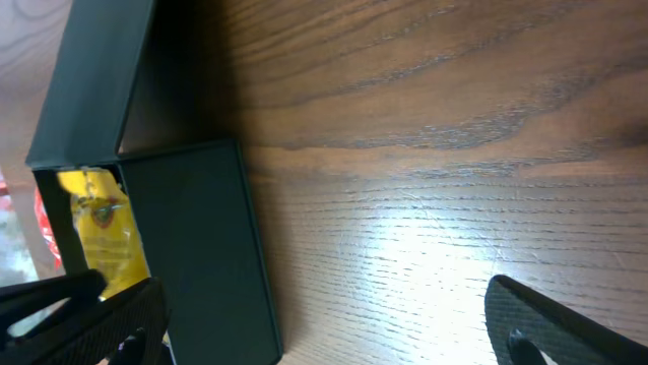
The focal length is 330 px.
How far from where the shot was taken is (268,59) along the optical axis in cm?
19.7

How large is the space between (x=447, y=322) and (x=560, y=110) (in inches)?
4.45

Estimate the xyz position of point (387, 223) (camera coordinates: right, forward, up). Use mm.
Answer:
(34, 177, -22)

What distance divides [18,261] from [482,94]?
138.8 cm

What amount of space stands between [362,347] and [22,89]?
0.64 m

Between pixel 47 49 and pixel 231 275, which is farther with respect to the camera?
pixel 47 49

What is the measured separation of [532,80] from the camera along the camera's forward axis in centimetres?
12.3

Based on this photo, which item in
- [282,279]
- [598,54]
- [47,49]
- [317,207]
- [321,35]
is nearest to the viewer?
[598,54]

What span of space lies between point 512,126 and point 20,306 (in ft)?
1.00

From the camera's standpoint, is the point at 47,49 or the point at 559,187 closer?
the point at 559,187

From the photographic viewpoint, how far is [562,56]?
0.12 meters

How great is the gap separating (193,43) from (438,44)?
177 millimetres

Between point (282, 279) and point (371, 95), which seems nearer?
point (371, 95)

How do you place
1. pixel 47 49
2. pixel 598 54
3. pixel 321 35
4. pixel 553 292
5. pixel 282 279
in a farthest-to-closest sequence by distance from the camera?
pixel 47 49 > pixel 282 279 > pixel 321 35 > pixel 553 292 > pixel 598 54

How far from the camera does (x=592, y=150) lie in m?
0.12

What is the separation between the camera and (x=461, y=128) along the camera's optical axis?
5.61 inches

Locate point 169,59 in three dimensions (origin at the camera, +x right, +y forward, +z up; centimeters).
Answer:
(-12.3, 25.8, 9.7)

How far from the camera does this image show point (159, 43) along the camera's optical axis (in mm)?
260

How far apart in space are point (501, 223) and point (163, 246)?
17.7 centimetres

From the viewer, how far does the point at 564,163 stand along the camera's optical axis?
0.12 metres

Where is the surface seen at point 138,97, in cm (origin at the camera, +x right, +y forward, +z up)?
(-17.2, 30.1, 7.9)

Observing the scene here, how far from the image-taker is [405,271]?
0.18 meters

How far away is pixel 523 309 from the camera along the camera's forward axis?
0.257ft
